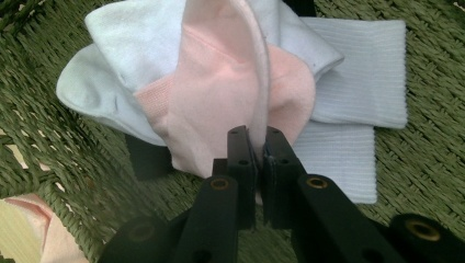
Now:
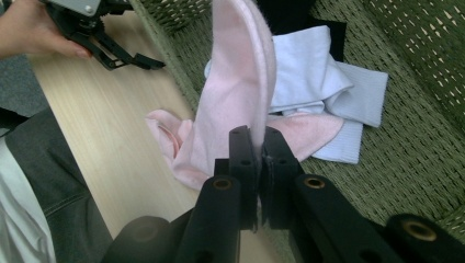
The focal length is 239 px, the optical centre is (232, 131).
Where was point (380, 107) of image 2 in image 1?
[400, 89]
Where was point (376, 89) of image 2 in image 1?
[387, 55]
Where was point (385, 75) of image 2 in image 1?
[398, 24]
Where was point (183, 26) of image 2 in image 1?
[36, 12]
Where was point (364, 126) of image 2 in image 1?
[377, 130]
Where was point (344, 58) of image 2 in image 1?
[318, 10]
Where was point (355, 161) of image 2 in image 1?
[372, 200]
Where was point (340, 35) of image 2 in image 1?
out of view
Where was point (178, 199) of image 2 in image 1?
out of view
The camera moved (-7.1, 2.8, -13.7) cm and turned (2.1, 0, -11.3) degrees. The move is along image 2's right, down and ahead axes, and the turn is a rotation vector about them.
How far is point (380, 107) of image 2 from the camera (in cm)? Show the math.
Same point in image 1: (400, 89)
Lens distortion: small
With the camera's turn undone = (400, 89) rotated by (-2.1, 0, 11.3) degrees = (404, 131)
Shift in x = 404 − 380 = 24 px
Pixels from centre = 404 − 232 = 172 px
Depth = (focal length × move right − pixels from centre × move ahead) / shift = (239 × (-7.1) − 172 × (-13.7)) / 24 = (-1696.9 − (-2356.4)) / 24 = 659.5 / 24 = 27.5 cm
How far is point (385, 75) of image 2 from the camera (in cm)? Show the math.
Same point in image 1: (398, 24)
Lens distortion: small
With the camera's turn undone = (398, 24) rotated by (-2.1, 0, 11.3) degrees = (413, 68)
Shift in x = 413 − 385 = 28 px
Pixels from centre = 413 − 232 = 181 px
Depth = (focal length × move right − pixels from centre × move ahead) / shift = (239 × (-7.1) − 181 × (-13.7)) / 28 = (-1696.9 − (-2479.7)) / 28 = 782.8 / 28 = 28.0 cm
